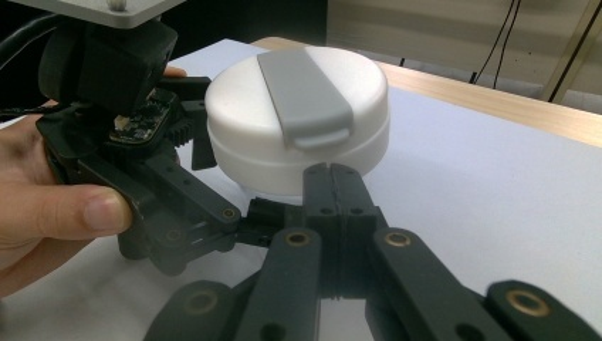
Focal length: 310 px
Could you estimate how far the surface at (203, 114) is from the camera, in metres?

0.165 m

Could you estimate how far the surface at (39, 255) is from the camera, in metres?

0.144 m

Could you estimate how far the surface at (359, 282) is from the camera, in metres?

0.083 m

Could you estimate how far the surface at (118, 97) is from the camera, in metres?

0.115 m

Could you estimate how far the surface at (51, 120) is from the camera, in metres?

0.126 m

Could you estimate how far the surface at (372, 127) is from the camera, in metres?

0.107 m

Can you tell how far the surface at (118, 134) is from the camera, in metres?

0.124 m

